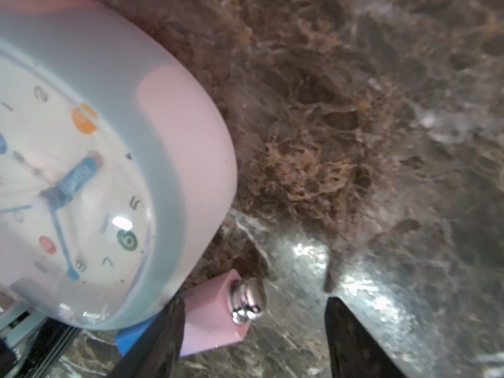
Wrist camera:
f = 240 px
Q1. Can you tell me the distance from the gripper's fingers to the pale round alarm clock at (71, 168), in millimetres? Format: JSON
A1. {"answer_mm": 79}

